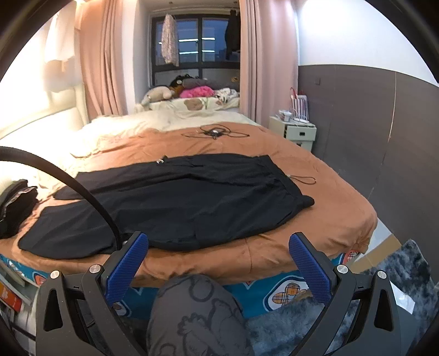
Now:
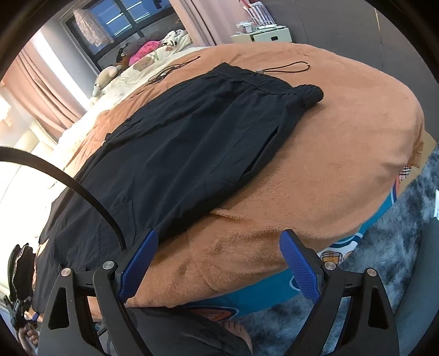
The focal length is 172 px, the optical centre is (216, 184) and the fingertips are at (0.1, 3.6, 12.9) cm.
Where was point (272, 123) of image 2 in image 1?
[288, 209]
